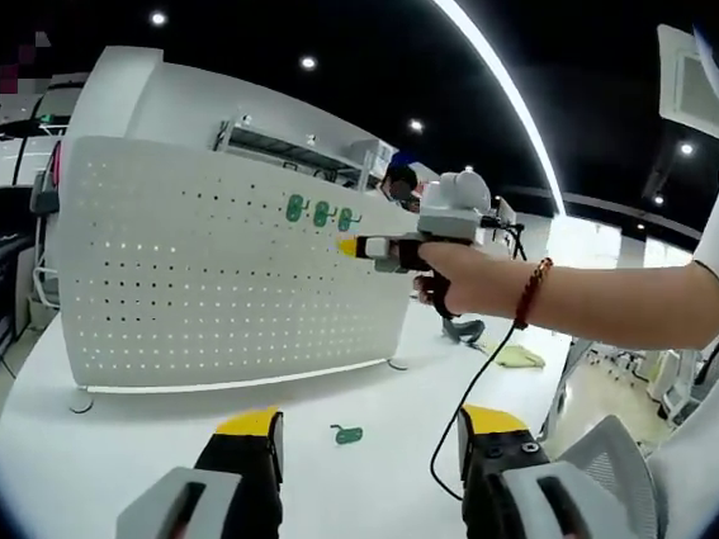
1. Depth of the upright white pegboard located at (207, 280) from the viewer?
34.5cm
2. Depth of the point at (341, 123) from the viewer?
314.0cm
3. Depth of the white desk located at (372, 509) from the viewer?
21.3cm
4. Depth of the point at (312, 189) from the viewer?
42.3cm
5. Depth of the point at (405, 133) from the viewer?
382.7cm
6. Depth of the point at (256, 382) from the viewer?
43.4cm
